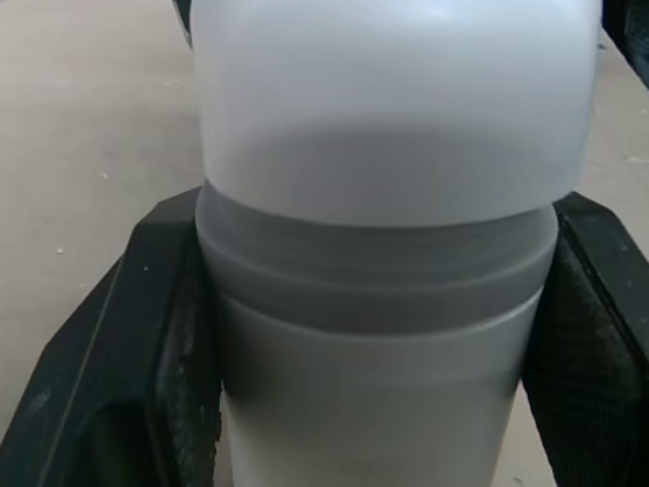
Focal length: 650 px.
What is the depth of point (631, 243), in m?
0.07
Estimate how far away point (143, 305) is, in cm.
6.5
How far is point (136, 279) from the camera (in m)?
0.07
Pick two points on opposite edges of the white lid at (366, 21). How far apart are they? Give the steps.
True size ≈ 3.9 cm
Endpoints: (192, 21), (597, 21)
Size in the image = 597 - 192 = 405 px
